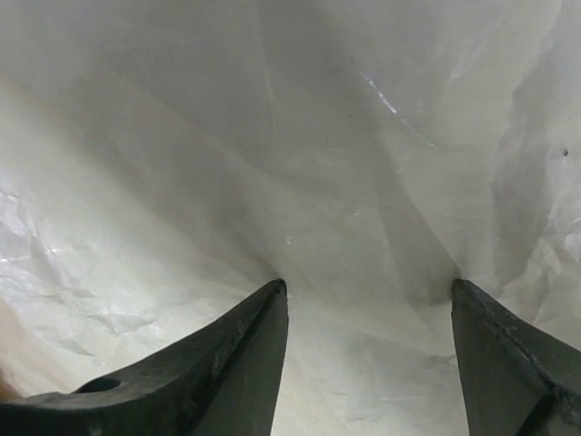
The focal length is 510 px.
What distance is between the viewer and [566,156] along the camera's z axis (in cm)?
11.4

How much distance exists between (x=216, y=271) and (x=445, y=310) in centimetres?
7.0

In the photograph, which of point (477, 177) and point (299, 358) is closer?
point (477, 177)

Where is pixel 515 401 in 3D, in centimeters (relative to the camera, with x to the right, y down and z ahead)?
(3.7, 3.0, 7.8)

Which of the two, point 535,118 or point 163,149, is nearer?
point 535,118

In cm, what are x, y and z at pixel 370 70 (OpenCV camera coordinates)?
(1.8, -3.3, 11.2)

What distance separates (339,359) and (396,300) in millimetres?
33

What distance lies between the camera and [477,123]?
0.113 meters

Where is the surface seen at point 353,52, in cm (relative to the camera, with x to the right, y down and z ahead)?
(1.4, -3.6, 11.1)

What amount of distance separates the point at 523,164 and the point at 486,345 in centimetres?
4.6

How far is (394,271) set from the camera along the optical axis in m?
0.143

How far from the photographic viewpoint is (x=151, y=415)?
63 millimetres

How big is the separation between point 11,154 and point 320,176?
0.252 ft

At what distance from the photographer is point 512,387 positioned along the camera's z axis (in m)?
0.080

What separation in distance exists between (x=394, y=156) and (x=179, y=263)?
0.070 meters

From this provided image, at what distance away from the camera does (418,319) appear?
0.501 ft

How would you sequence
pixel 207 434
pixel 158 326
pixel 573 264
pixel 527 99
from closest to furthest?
pixel 207 434, pixel 527 99, pixel 573 264, pixel 158 326

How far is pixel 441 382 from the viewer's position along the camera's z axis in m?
0.165

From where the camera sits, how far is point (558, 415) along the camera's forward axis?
60mm

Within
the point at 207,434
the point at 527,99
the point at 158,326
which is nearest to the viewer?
the point at 207,434

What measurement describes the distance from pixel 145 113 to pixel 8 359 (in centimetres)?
9.6

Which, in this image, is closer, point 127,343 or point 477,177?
point 477,177

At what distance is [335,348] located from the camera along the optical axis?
0.544ft
